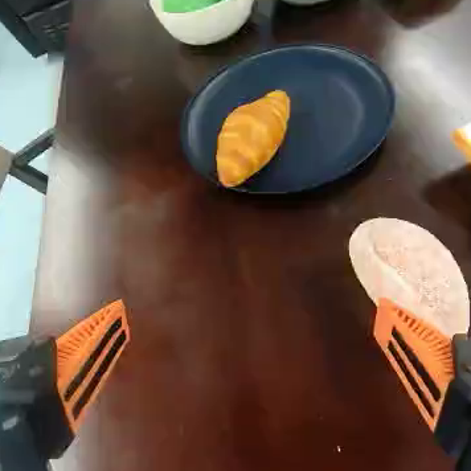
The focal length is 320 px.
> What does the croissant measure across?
6.5 cm
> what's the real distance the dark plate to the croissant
12.5 cm
